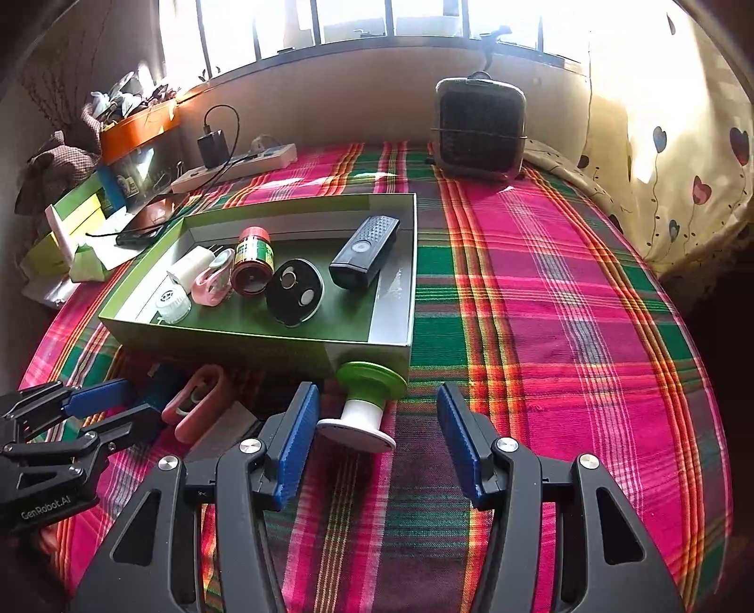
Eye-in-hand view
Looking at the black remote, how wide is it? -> 2.9cm
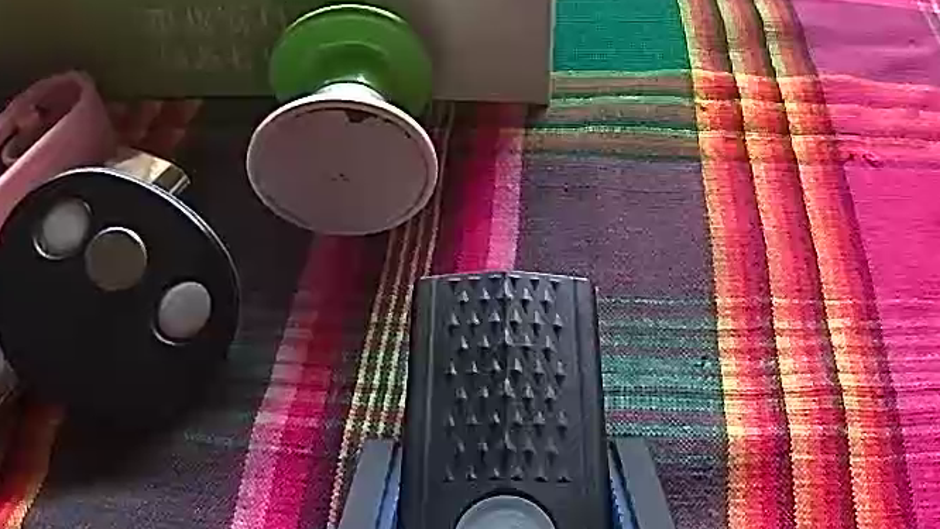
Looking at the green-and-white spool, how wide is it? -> 2.6cm
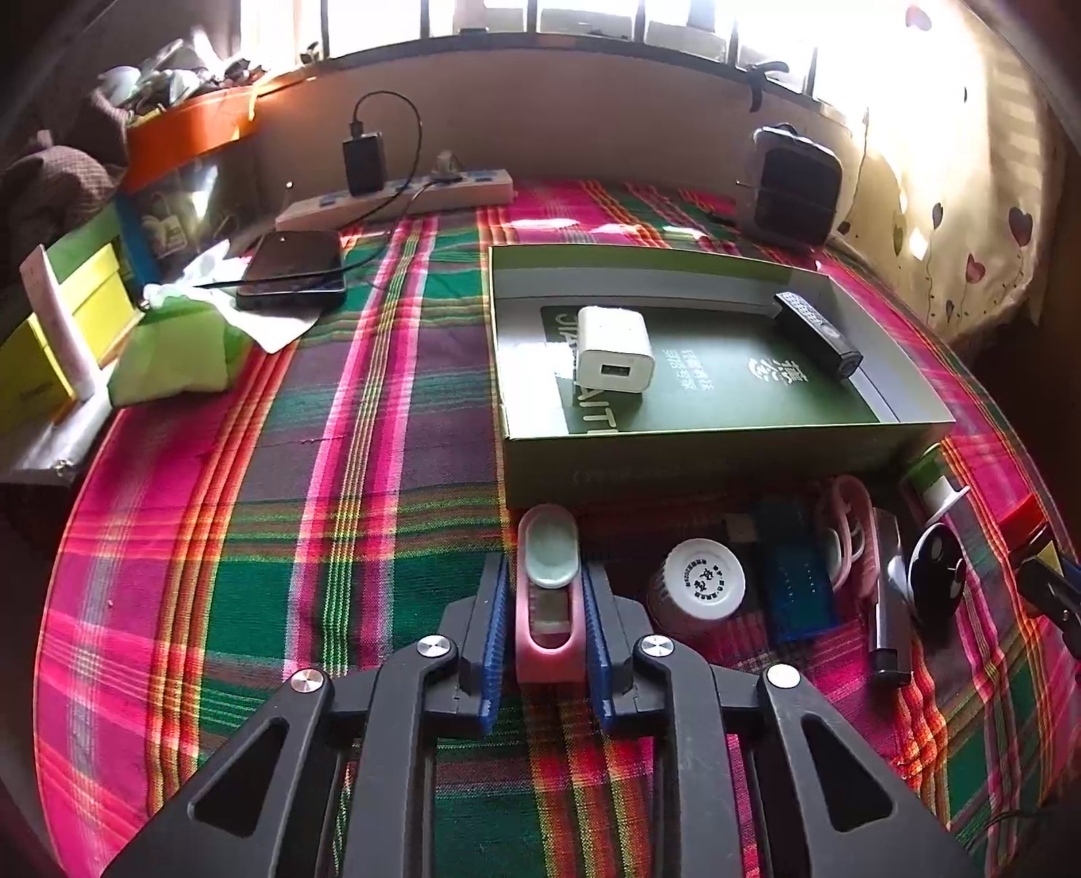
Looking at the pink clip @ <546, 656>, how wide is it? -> 1.7cm
